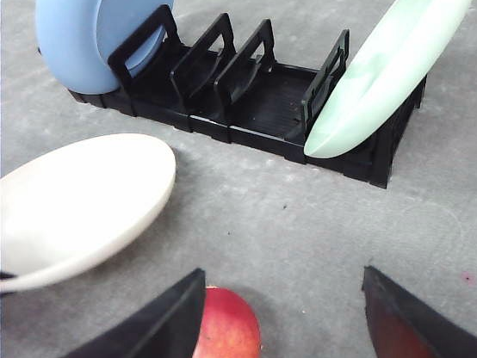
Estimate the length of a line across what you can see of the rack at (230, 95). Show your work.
Actual size ≈ 13.0 cm
Edges: (233, 142), (268, 20)
Size in pixels = √((268 - 233)² + (142 - 20)²) = 127 px
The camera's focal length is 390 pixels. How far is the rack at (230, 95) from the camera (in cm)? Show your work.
Distance from the camera = focal length × actual size / size in pixels = 390 × 13.0 / 127 = 39.9 cm
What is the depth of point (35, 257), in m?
0.342
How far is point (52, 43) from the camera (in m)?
0.367
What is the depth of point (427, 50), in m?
0.225
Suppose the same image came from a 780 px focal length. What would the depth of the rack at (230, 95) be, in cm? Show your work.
Distance from the camera = focal length × actual size / size in pixels = 780 × 13.0 / 127 = 79.8 cm
